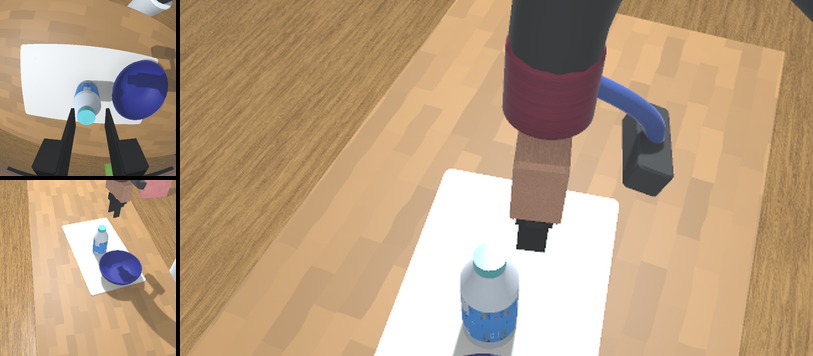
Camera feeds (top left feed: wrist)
1. What depth would a depth sensor at the camera report for the bottle @ 87,102?
[A] 0.119 m
[B] 0.188 m
[C] 0.076 m
B
2. Which of the spot at 44,30 and the bowl @ 139,89 is at the greater distance from the camera?
[A] the spot at 44,30
[B] the bowl @ 139,89
B
3. Which is farther out, the spot at 49,111 or the spot at 18,48?
[A] the spot at 49,111
[B] the spot at 18,48
A
